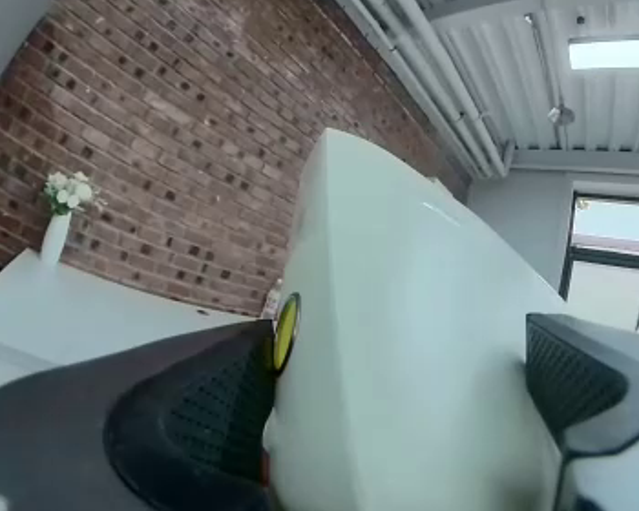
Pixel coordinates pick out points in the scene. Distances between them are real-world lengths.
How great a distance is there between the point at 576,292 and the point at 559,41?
2.299 meters

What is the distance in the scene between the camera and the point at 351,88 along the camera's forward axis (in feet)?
4.885

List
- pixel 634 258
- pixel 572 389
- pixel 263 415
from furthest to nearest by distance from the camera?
pixel 634 258
pixel 263 415
pixel 572 389

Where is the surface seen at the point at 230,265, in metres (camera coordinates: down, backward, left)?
(0.054, -1.376, 0.418)

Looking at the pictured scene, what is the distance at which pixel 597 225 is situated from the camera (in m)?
1.814

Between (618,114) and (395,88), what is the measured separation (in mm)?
1897

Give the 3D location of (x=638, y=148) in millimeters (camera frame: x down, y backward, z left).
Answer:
(-820, -1268, -2794)

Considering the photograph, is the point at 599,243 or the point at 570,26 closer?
the point at 570,26

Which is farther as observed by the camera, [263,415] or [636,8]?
[636,8]

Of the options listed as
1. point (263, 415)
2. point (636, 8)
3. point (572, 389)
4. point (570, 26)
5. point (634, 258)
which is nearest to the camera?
point (572, 389)

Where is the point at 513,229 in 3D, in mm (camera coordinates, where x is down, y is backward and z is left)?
(-188, -2241, -1861)

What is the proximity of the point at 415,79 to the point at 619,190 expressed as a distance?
232.9 cm

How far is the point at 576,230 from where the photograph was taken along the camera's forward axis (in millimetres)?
1979

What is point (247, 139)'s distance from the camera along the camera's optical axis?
1.253 m

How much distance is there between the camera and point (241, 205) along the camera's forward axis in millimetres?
1331

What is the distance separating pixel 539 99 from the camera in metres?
1.502

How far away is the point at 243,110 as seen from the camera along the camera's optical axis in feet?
3.925

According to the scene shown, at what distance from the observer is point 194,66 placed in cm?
101.7

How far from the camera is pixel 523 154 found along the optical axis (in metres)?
2.201

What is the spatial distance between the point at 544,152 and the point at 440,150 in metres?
1.186

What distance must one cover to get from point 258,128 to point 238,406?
137.4cm

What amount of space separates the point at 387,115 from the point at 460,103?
22.34 inches
